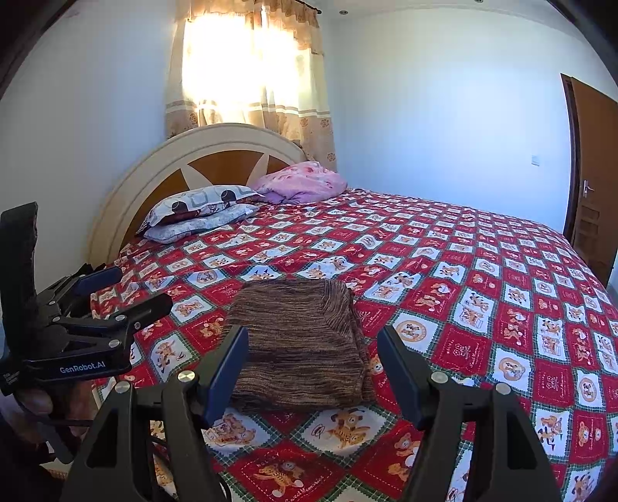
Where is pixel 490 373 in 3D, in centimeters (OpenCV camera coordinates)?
(25.3, 15.2, 23.6)

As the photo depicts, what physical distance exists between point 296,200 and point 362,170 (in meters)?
1.480

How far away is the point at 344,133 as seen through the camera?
238.4cm

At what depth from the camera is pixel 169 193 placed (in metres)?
1.110

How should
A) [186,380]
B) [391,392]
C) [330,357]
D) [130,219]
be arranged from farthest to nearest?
[130,219]
[330,357]
[391,392]
[186,380]

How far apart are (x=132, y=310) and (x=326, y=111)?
7.484 feet

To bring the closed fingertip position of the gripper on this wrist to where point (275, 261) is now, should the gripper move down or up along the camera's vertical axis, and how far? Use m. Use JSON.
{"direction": "up", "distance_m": 0.046}

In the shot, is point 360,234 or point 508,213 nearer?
point 360,234

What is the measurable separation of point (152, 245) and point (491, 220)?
1.637 meters

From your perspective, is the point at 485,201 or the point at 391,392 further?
the point at 485,201

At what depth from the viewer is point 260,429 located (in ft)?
0.746

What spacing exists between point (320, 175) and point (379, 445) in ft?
5.019

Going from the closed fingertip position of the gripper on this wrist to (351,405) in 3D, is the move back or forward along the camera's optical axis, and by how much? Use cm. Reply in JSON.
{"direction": "forward", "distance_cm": 11.0}

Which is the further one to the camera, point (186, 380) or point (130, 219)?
point (130, 219)

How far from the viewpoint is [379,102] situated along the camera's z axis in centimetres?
200.5

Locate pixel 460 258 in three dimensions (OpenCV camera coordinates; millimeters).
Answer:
(411, -20, 560)

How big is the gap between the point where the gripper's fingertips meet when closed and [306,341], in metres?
0.202

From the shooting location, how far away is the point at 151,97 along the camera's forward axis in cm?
84.2

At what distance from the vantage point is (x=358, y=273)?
0.552m

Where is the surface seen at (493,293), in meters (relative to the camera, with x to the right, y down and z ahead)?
(0.403, 0.063, 0.409)

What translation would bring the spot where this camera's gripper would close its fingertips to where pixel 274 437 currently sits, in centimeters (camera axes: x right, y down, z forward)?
(-4.3, 16.3, 9.0)

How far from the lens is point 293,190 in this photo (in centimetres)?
129.6

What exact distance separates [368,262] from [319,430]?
46.7 cm

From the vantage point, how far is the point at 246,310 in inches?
14.43

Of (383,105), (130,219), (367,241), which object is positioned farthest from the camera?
(383,105)

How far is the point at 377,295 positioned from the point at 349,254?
0.210m

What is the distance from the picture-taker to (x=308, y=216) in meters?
1.048
